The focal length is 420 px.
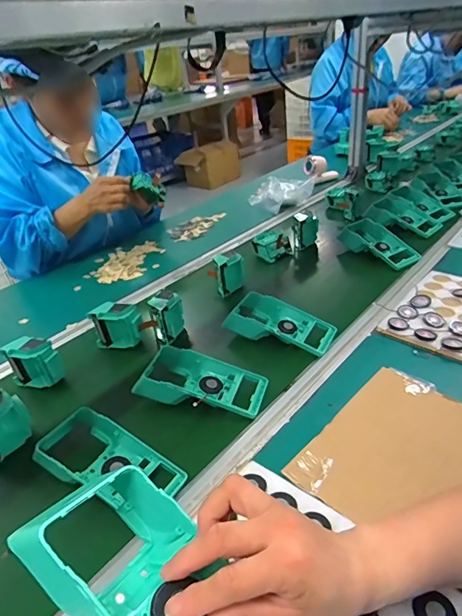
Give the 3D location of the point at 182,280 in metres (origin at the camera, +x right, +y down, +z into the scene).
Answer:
(-0.110, -0.058, 0.980)

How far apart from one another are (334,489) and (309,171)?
1279 millimetres

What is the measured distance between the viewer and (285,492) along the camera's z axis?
425mm

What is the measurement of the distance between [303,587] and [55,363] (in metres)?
0.559

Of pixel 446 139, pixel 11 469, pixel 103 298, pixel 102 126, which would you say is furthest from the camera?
pixel 446 139

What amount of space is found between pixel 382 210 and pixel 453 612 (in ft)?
3.267

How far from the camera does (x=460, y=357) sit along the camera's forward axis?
63.7 cm

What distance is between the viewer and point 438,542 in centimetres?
29.2

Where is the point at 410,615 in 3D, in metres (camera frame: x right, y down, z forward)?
(0.148, 0.253, 0.314)

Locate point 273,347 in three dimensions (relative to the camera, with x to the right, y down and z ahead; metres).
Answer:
(0.076, 0.072, 0.745)

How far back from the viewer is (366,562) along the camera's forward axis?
26.3 cm

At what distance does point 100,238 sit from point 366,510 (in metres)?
0.996

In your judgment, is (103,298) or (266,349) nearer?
(266,349)

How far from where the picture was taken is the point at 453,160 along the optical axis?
1.482m

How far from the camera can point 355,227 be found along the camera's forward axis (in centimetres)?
110.7

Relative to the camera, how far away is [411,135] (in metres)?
2.147

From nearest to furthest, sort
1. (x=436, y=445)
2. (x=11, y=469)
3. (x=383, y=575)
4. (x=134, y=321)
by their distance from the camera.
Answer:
1. (x=383, y=575)
2. (x=436, y=445)
3. (x=11, y=469)
4. (x=134, y=321)

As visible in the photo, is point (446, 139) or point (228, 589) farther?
point (446, 139)

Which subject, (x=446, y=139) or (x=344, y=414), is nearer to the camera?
(x=344, y=414)

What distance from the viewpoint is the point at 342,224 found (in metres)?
1.228

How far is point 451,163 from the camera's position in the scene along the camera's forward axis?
1468 millimetres

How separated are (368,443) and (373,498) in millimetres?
83

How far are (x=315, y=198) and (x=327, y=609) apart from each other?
127.3 cm
